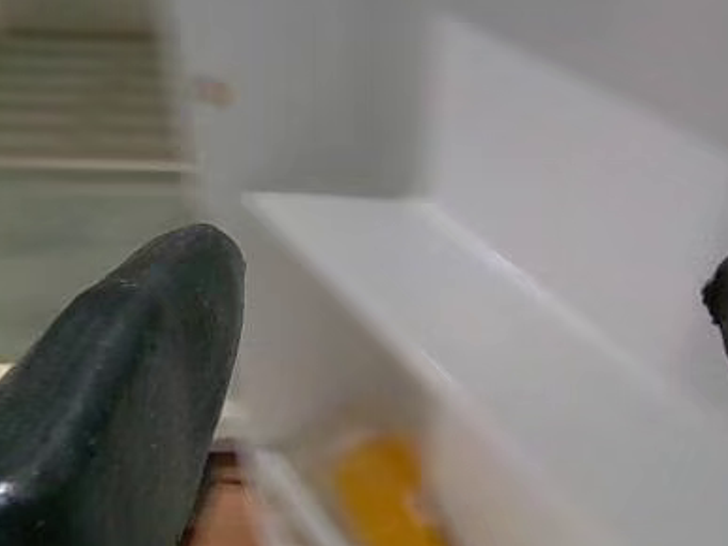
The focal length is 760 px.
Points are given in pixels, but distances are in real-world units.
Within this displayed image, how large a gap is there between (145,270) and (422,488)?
470 millimetres

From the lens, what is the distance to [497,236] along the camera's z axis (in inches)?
13.09

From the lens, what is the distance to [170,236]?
9.5cm

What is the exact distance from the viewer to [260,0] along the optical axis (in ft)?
1.114

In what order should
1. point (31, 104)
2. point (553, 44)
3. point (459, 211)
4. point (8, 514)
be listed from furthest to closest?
point (31, 104) → point (459, 211) → point (553, 44) → point (8, 514)

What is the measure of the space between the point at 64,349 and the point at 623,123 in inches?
8.33

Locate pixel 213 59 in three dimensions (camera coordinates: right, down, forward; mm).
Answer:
(-71, -100, 356)

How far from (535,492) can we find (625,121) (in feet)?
0.424

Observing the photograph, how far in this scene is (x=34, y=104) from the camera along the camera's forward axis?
2.458ft

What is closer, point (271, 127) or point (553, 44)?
point (553, 44)

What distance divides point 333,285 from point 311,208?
0.057 m

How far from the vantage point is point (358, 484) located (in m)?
0.533

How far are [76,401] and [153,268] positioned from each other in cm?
2.1

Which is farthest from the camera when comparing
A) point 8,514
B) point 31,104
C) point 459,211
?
point 31,104

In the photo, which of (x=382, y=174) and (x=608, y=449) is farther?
(x=382, y=174)

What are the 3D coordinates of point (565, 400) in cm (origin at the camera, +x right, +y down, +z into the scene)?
(7.6, 4.8, 28.8)

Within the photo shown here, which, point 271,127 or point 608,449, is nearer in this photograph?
point 608,449

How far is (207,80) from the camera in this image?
1.190 feet

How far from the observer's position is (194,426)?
0.287ft

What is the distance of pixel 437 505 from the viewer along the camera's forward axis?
1.668ft

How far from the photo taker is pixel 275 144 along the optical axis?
0.386 m

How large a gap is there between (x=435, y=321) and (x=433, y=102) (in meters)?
0.100

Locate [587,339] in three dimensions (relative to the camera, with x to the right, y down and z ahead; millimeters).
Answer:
(87, 26, 295)
